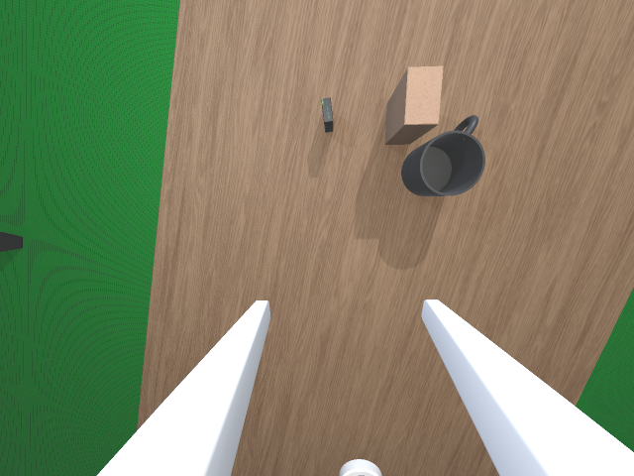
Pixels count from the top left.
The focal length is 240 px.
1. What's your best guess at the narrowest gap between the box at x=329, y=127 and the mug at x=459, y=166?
around 13 centimeters
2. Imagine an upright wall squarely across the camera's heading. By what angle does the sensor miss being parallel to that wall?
around 80 degrees
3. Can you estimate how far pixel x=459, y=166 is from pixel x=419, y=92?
around 14 centimeters
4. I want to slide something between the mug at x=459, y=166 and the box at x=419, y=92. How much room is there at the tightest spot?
around 1 centimeter
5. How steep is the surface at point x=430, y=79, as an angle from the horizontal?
around 0 degrees
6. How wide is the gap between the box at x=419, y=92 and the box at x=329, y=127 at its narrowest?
around 8 centimeters
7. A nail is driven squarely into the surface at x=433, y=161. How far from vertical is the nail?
around 0 degrees
